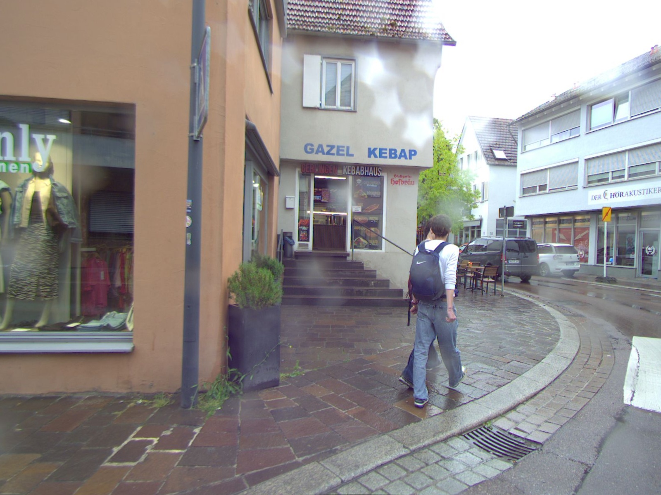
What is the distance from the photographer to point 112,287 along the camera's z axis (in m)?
5.93

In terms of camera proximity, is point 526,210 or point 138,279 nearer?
point 138,279

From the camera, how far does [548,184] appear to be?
75.4ft

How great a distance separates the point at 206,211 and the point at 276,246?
21.4 ft

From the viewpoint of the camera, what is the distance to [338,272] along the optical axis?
384 inches

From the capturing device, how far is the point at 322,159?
1097 cm

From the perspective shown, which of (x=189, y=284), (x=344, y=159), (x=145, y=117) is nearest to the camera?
(x=189, y=284)

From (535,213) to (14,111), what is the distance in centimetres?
2602

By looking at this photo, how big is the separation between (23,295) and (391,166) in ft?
28.8

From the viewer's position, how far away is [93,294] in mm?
5433

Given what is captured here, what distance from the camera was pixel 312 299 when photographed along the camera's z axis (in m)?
8.98

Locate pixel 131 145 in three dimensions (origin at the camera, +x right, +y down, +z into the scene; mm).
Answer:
(-1823, -898, 3883)

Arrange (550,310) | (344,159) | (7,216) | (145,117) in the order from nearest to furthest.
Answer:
(145,117) → (7,216) → (550,310) → (344,159)

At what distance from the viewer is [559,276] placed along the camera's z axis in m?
18.1

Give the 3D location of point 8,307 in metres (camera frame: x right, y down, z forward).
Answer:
(-3.51, 0.63, 4.71)

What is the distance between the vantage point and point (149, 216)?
156 inches

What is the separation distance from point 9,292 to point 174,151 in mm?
2392

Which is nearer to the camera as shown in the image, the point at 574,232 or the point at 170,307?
the point at 170,307

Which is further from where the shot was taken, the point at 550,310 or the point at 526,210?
the point at 526,210

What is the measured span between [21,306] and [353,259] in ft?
21.8

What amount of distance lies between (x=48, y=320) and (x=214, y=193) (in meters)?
2.44

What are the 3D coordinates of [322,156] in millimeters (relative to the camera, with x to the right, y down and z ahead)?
(-209, -2326, 10852)

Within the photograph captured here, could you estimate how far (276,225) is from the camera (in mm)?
11148
